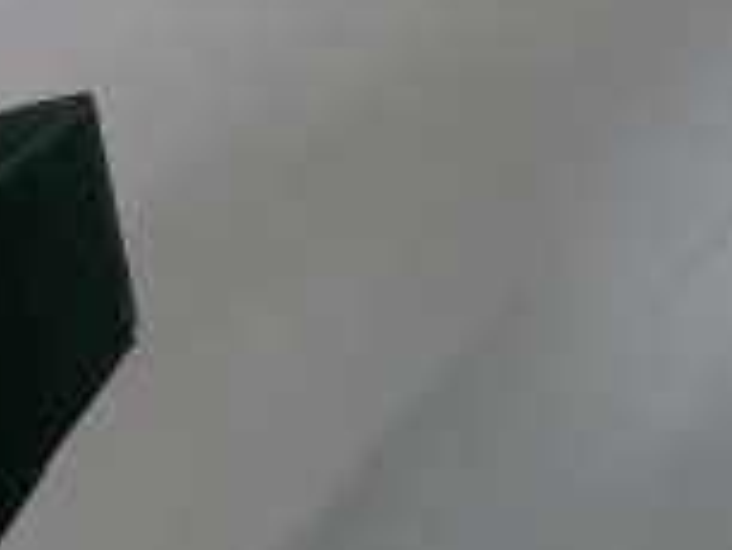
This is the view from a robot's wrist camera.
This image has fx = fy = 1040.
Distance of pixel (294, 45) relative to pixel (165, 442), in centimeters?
Estimated: 6.4 cm.
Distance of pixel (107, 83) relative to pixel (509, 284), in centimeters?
Estimated: 7.6 cm.
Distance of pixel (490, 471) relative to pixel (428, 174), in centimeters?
Estimated: 4.4 cm.
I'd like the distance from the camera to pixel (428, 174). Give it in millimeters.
Around 151 mm.
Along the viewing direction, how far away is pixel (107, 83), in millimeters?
The depth is 174 mm.
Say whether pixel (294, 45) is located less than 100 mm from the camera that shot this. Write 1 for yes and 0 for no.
0
